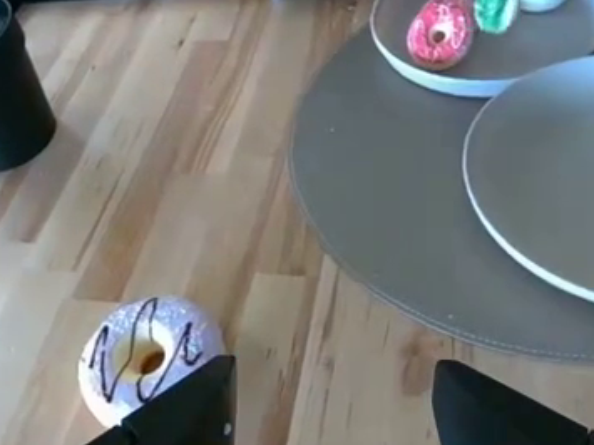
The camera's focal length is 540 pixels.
Query: The red-pink donut at (439,29) — how far ahead of the fingertips along the approach axis?
Result: Approx. 390 millimetres
Query: left or right to line up w/ the red-pink donut at (439,29)?
Result: Right
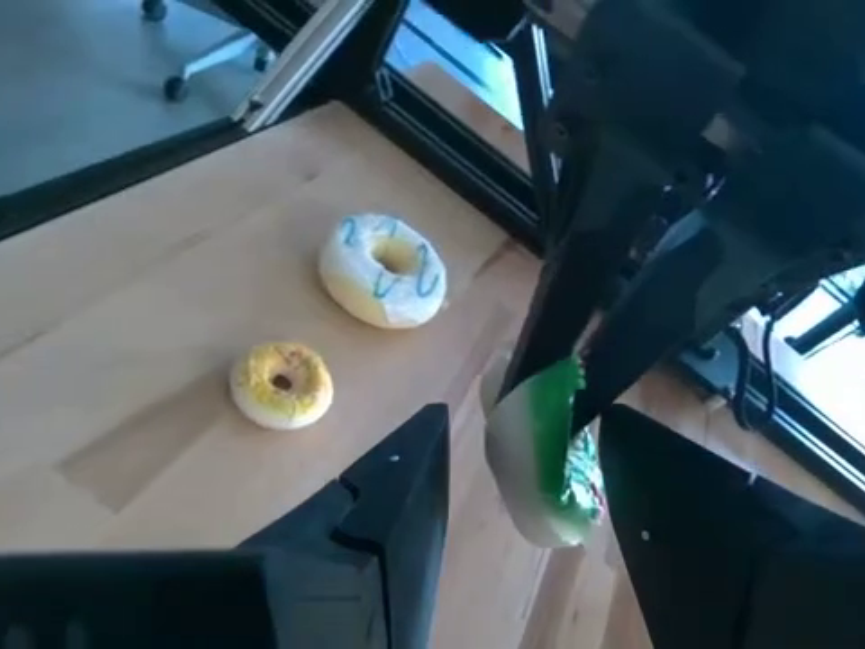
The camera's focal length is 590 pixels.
Query: The yellow donut at (282,383) — how far ahead of the fingertips along the approach axis?
Result: Approx. 162 millimetres
Query: left or right to line up w/ the yellow donut at (282,383)?
Result: Left
